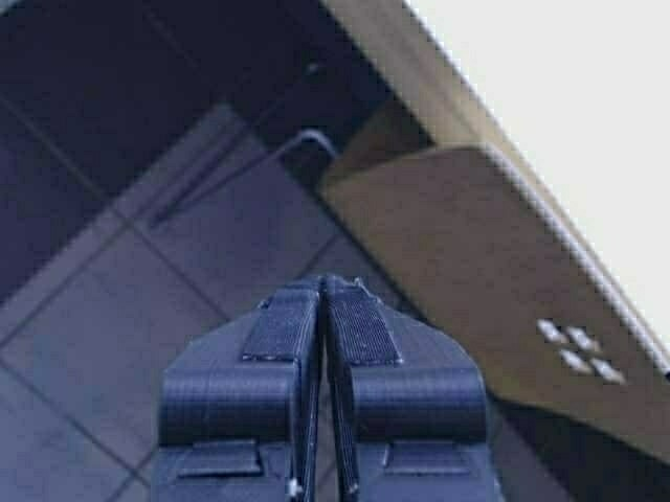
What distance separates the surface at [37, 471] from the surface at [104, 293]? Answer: 290 millimetres
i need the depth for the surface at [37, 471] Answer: 1065 millimetres
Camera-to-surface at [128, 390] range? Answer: 1132 millimetres
